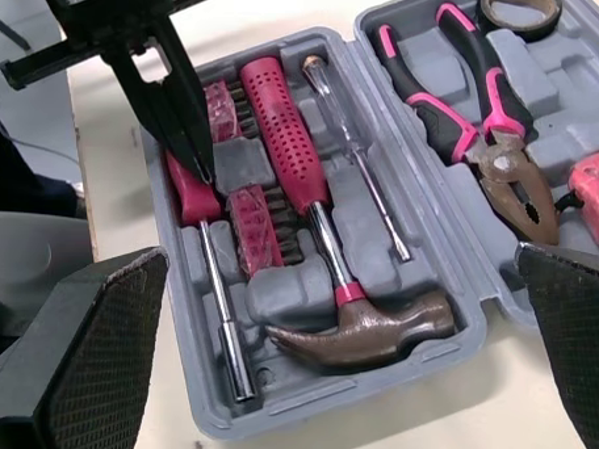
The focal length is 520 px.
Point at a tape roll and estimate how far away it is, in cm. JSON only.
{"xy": [523, 7], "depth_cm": 28.6}
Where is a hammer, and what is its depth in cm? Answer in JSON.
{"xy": [371, 338], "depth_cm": 20.7}
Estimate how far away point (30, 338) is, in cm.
6.4
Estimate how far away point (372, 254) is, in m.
0.23
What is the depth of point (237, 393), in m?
0.21
